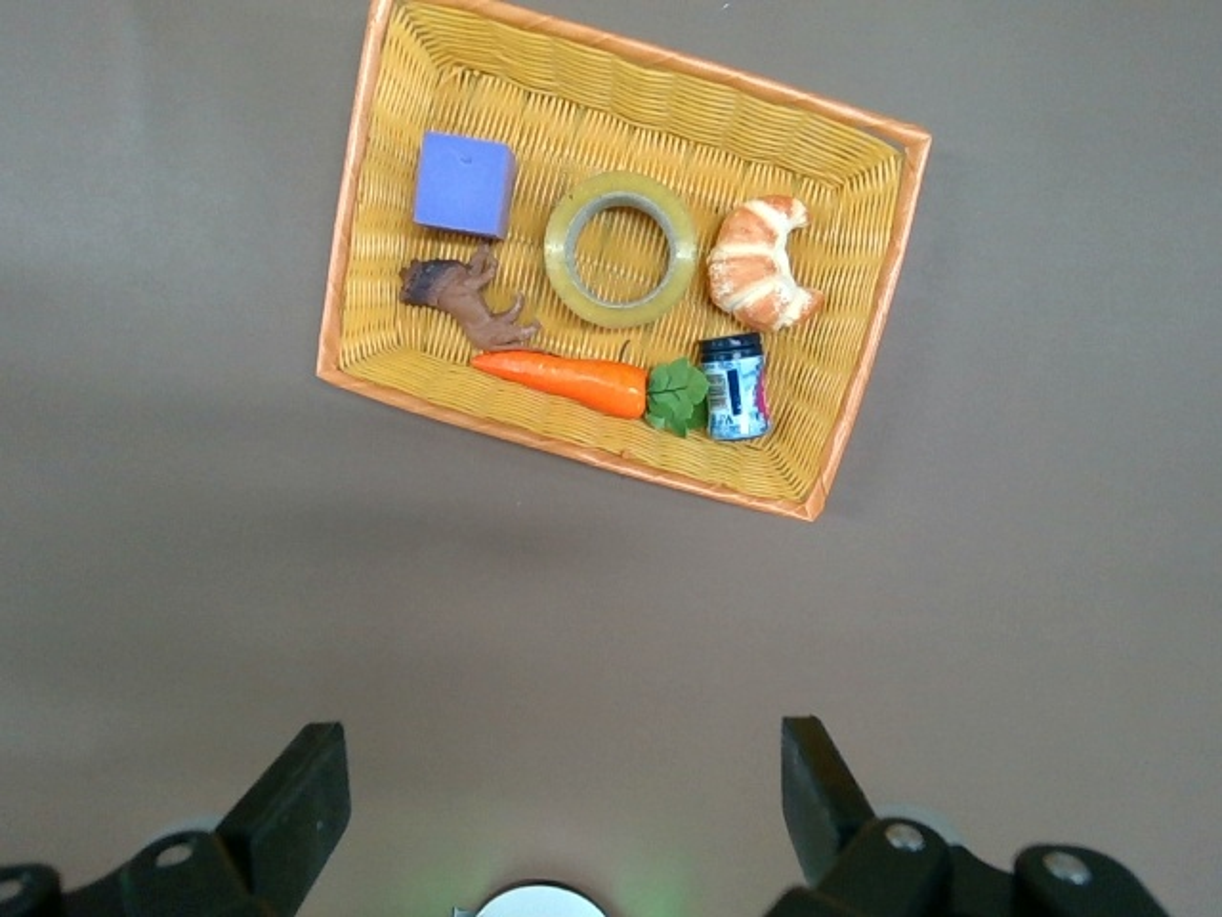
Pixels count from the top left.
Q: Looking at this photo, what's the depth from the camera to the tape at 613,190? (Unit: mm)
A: It's 532 mm away.
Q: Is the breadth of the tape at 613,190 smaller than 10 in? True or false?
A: True
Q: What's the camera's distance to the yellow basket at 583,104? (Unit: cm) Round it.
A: About 55 cm from the camera.
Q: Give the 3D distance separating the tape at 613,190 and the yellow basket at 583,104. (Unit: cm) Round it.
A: 8 cm or so.
